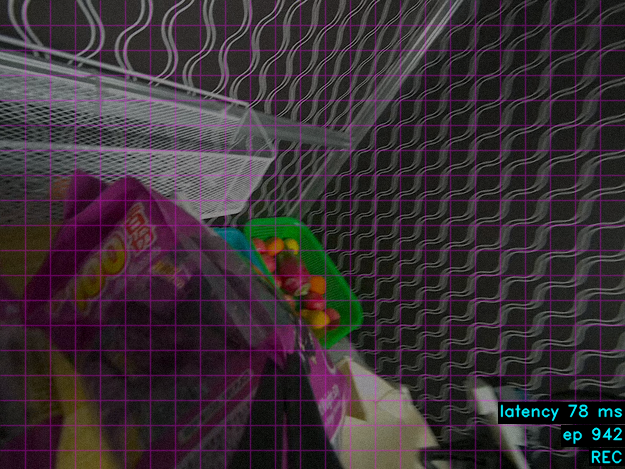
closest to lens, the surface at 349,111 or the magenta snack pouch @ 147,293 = magenta snack pouch @ 147,293
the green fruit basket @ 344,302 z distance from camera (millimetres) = 806
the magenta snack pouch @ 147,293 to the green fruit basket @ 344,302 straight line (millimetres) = 729
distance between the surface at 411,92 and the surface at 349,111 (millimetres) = 158
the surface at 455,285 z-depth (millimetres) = 685
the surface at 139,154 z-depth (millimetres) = 209
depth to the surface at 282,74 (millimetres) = 450
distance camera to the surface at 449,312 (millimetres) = 700
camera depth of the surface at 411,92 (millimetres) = 673
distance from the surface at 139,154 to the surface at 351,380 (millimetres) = 351
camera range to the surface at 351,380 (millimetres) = 365
